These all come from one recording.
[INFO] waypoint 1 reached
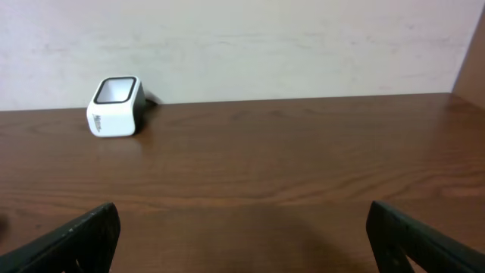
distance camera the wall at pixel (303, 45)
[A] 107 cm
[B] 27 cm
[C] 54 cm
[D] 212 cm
C

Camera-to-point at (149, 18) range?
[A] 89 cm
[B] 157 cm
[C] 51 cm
C

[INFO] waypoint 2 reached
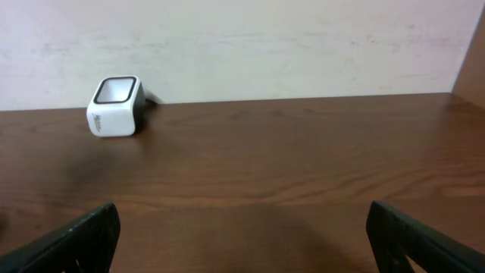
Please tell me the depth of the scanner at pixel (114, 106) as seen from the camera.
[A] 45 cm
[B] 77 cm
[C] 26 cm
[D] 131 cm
A

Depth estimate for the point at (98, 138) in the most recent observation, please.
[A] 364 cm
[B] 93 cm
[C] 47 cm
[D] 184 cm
C

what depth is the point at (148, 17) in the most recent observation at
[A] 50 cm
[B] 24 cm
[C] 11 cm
A

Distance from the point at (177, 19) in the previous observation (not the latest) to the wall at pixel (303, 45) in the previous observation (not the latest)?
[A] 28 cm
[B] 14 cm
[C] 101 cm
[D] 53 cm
A

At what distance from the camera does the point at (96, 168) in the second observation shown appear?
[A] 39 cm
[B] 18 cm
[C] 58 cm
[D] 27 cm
A

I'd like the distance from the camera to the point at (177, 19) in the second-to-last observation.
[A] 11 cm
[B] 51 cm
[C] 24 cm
B

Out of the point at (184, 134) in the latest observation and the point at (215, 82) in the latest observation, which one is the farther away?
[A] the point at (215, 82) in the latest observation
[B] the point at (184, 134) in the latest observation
A

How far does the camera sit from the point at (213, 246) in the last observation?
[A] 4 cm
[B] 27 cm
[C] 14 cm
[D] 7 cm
B

